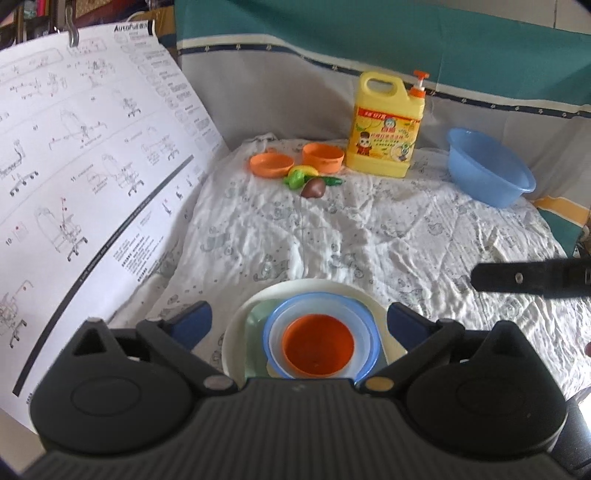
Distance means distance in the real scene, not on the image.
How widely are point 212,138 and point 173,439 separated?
74.5cm

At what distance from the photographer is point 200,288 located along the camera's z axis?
1.117 ft

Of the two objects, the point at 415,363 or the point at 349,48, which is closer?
the point at 415,363

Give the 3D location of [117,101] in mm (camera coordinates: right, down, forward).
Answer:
(-349, -262, 399)

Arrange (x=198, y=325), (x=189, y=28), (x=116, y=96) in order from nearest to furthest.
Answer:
(x=198, y=325), (x=116, y=96), (x=189, y=28)

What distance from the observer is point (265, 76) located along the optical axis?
2.089 ft

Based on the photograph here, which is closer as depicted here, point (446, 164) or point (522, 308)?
point (522, 308)

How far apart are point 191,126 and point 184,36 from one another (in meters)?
0.312

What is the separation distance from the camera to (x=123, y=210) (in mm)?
359

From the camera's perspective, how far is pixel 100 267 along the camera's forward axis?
0.979ft

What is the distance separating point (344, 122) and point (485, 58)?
0.450m

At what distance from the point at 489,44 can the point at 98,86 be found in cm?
90.9

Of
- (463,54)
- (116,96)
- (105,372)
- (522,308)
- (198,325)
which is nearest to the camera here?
(105,372)

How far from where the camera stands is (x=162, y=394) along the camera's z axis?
2.02 inches

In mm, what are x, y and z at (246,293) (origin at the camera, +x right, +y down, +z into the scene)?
(-65, 71, 337)

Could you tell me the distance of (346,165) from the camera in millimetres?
622

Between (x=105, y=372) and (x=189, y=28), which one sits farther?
(x=189, y=28)

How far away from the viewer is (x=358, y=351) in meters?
0.232

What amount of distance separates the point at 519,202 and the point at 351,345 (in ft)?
2.329

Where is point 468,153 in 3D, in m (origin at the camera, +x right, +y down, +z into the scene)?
(0.499, -0.247, 0.667)

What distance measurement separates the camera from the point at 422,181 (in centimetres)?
59.8

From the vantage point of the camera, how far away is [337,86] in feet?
2.079

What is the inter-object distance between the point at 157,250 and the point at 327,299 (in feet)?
0.923
